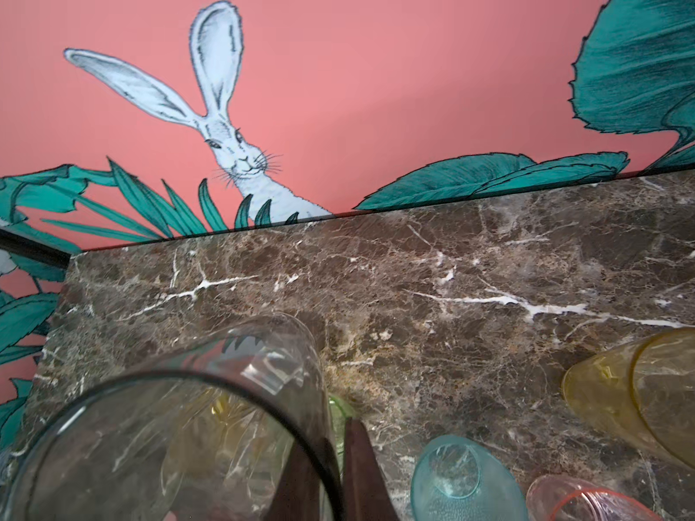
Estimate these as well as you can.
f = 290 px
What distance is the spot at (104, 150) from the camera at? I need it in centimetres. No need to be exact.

35 centimetres

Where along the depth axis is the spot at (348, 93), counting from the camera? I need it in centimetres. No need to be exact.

29 centimetres

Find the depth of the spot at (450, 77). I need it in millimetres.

281 millimetres

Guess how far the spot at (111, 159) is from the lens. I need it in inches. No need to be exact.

14 inches

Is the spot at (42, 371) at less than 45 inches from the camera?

Yes

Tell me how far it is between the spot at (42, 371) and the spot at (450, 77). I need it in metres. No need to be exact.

0.78 metres

